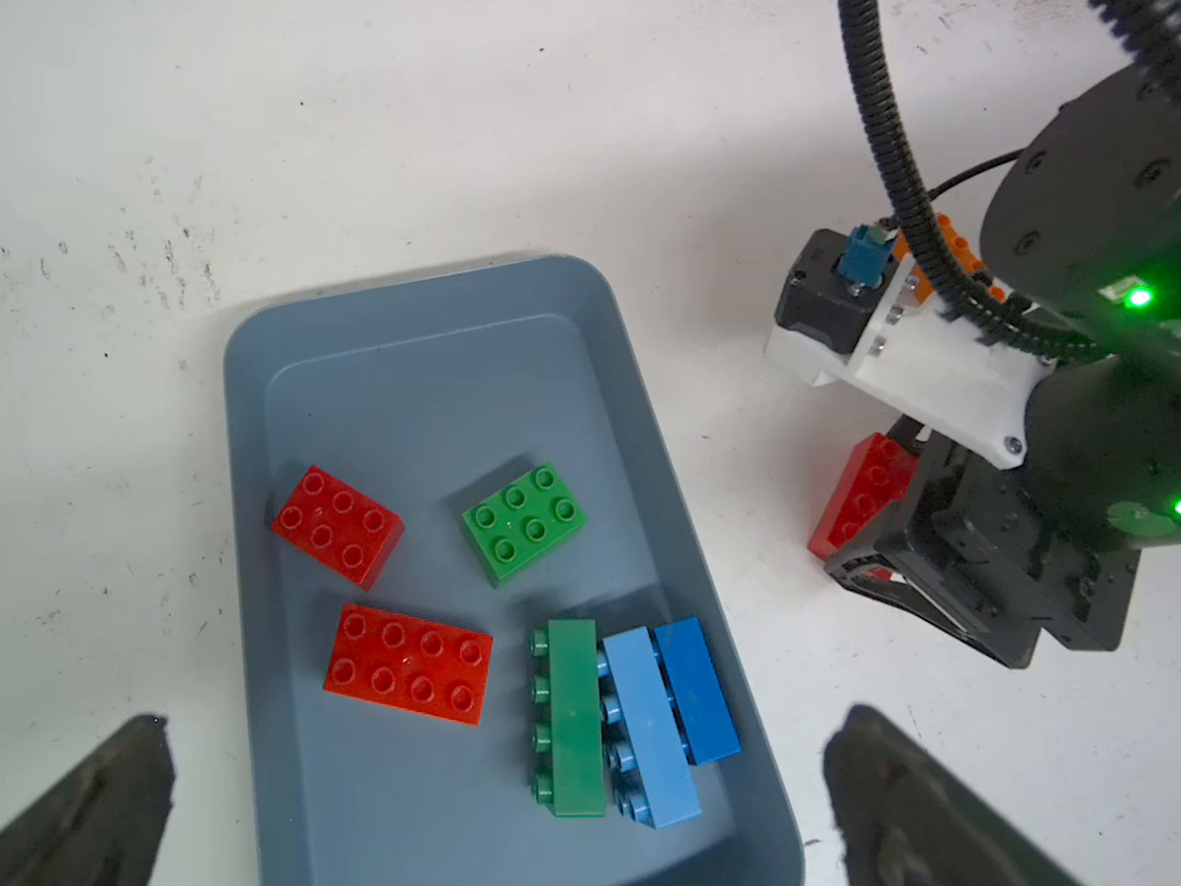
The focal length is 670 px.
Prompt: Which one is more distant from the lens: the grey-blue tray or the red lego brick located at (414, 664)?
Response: The grey-blue tray.

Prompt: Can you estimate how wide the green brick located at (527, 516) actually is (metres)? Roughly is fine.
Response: ~0.03 m.

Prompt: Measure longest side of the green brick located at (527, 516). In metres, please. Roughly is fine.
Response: ~0.05 m.

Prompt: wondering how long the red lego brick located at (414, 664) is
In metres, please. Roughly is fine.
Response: ~0.06 m.

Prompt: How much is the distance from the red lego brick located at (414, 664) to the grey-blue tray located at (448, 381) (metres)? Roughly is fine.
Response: ~0.13 m.

